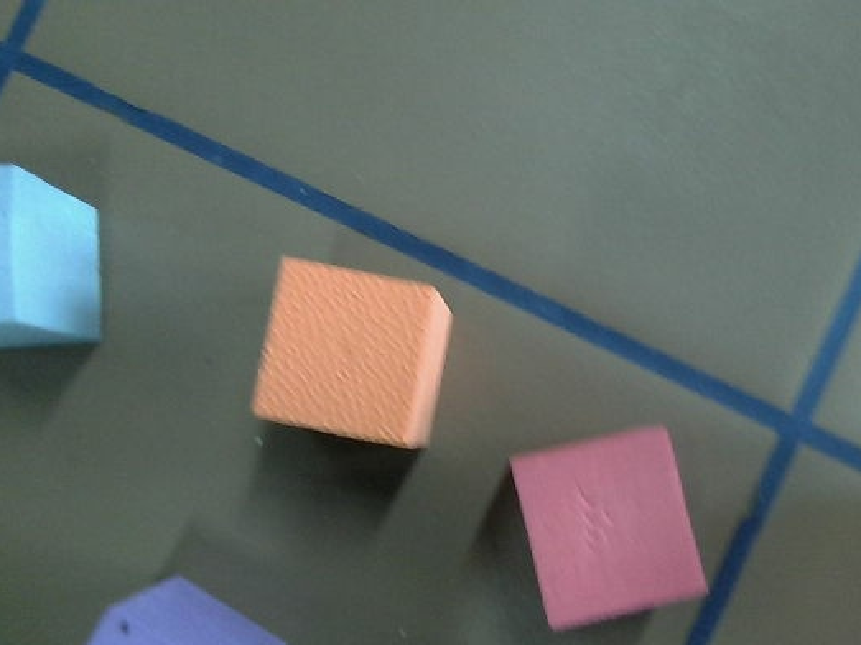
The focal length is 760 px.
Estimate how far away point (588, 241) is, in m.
0.347
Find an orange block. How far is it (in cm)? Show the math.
Pixel: (354, 349)
Endpoints: (338, 433), (369, 273)
Size in pixels = sqrt((369 - 338)^2 + (433 - 273)^2) = 163 px
True size: about 6.1 cm
Distance from the camera = focal length * true size / size in pixels = 760 * 6.1 / 163 = 28.4 cm
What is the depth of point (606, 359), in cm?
34.4
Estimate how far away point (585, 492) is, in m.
0.284
